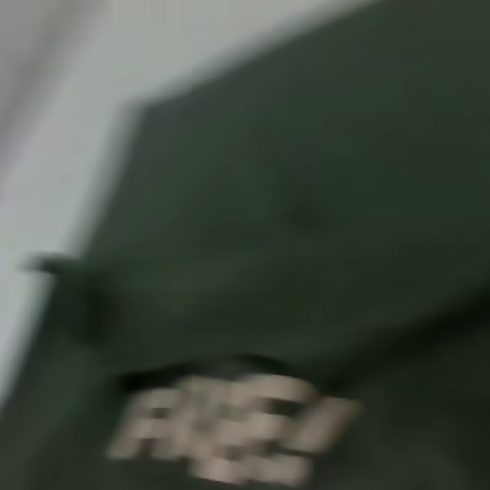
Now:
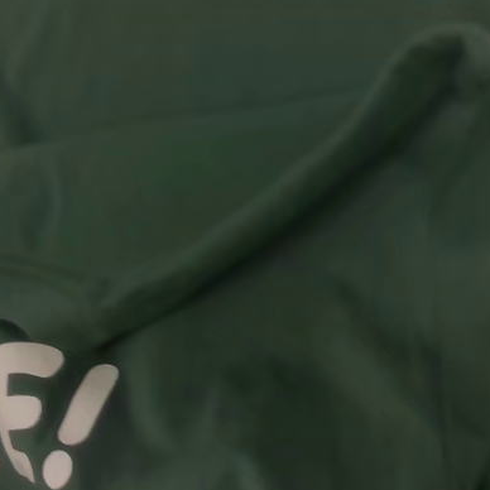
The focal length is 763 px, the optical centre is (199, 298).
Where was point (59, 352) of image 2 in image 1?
[310, 384]
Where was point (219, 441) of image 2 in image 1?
[438, 458]
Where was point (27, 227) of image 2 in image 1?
[287, 290]
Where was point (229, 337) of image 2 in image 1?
[452, 374]
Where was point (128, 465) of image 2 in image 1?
[357, 476]
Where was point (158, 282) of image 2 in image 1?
[393, 330]
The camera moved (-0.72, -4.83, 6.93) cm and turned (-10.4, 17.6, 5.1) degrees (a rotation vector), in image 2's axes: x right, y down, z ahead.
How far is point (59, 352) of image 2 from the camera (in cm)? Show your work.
Same point in image 1: (310, 384)
Lens distortion: small
Without the rotation = (310, 384) rotated by (10.4, -17.6, -5.1) degrees = (74, 245)
Disparity in y = 245 − 352 = -107 px
Pixels from centre = 245 − 298 = -53 px
Depth = (focal length × move down − pixels from centre × move ahead) ÷ disparity = (763 × (-4.83) − (-53) × 6.93) ÷ (-107) = (-3685.29 − (-367.29)) ÷ (-107) = -3318 ÷ (-107) = 31.0 cm
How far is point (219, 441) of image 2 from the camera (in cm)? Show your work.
Same point in image 1: (438, 458)
Lens distortion: small
Without the rotation = (438, 458) rotated by (10.4, -17.6, -5.1) degrees = (200, 302)
Disparity in y = 302 − 441 = -139 px
Pixels from centre = 302 − 298 = 4 px
Depth = (focal length × move down − pixels from centre × move ahead) ÷ disparity = (763 × (-4.83) − 4 × 6.93) ÷ (-139) = (-3685.29 − 27.72) ÷ (-139) = -3713.01 ÷ (-139) = 26.7 cm
